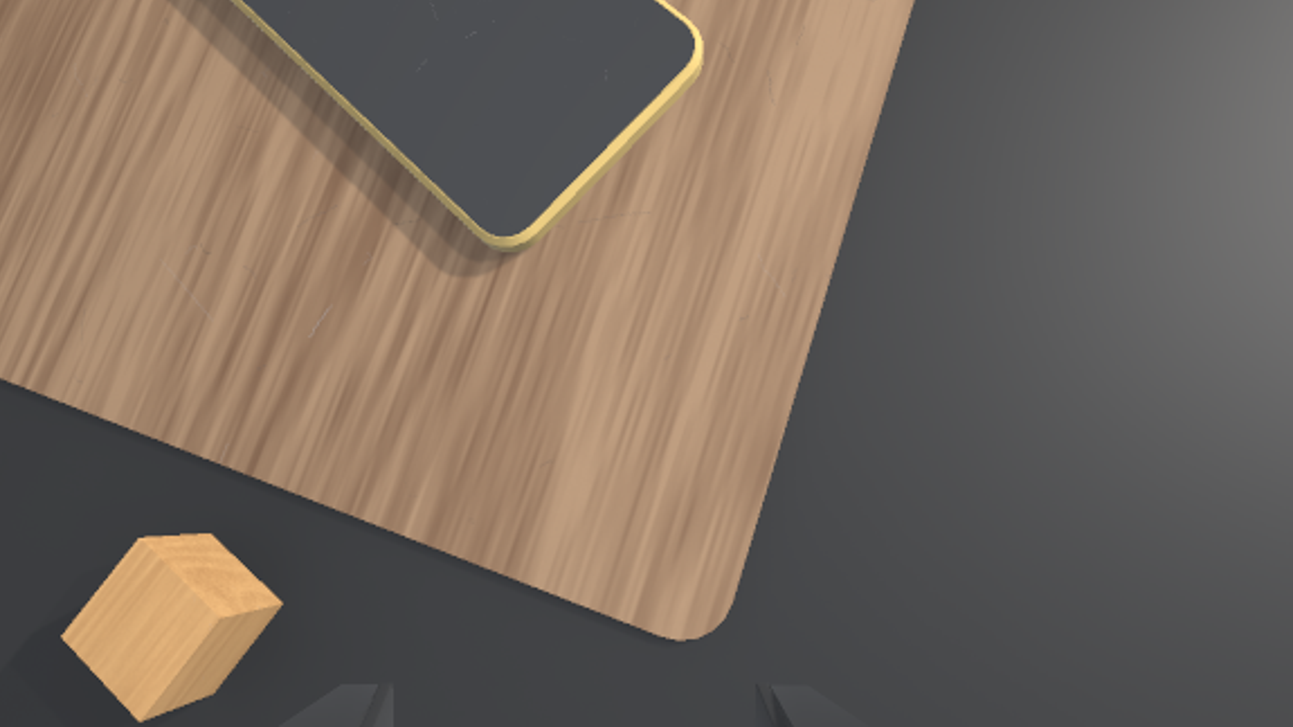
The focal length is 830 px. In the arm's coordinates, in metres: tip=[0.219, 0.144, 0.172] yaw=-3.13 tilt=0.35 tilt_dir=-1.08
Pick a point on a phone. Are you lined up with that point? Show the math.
Phone: pixel (462, 48)
Going straight down, the gripper lands at: (637, 614)
Offset right in the image ≈ -0.043 m
Offset up in the image ≈ 0.143 m
Image right, in the arm's axes = (cos(yaw), sin(yaw)) = (cos(-3.13), sin(-3.13)) = (-1.000, -0.012)
Image up, in the arm's axes = (-sin(yaw), cos(yaw)) = (0.012, -1.000)
Move = offset right × image right + offset up × image up = -0.043 × (-1.000, -0.012) + 0.143 × (0.012, -1.000) = (0.045, -0.142) m
Target = tip + move = (0.219, 0.144) + (0.045, -0.142) = (0.264, 0.002) m
Distance to move = √(0.045² + (-0.142)²) = 0.149 m
Lined up (within 0.02 m)? 0.149 ≥ 0.02, so no
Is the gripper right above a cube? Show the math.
Cube: pixel (172, 622)
Going straight down, the gripper lands at: (637, 614)
Offset right in the image ≈ -0.099 m
Offset up in the image ≈ -0.001 m
Image right, in the arm's axes = (cos(yaw), sin(yaw)) = (cos(-3.13), sin(-3.13)) = (-1.000, -0.012)
Image up, in the arm's axes = (-sin(yaw), cos(yaw)) = (0.012, -1.000)
Move = offset right × image right + offset up × image up = -0.099 × (-1.000, -0.012) + (-0.001) × (0.012, -1.000) = (0.099, 0.002) m
Target = tip + move = (0.219, 0.144) + (0.099, 0.002) = (0.318, 0.146) m
Distance to move = √(0.099² + 0.002²) = 0.099 m
Lined up (within 0.02 m)? 0.099 ≥ 0.02, so no
